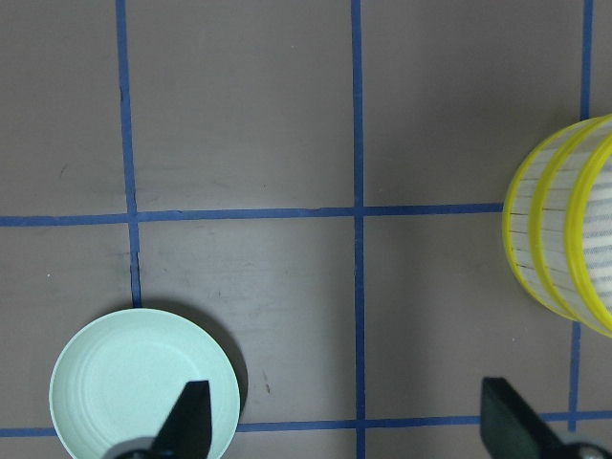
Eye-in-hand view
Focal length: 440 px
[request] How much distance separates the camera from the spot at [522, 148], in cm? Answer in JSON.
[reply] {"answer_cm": 47.0}
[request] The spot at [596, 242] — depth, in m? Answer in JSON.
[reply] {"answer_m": 0.391}
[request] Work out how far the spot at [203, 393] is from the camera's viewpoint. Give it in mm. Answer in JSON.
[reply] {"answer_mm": 138}
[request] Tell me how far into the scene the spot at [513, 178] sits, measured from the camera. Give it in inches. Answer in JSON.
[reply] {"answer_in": 18.5}
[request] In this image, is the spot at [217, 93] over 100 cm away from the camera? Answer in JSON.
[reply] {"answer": false}
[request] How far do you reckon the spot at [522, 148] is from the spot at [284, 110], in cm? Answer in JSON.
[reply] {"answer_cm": 25.6}
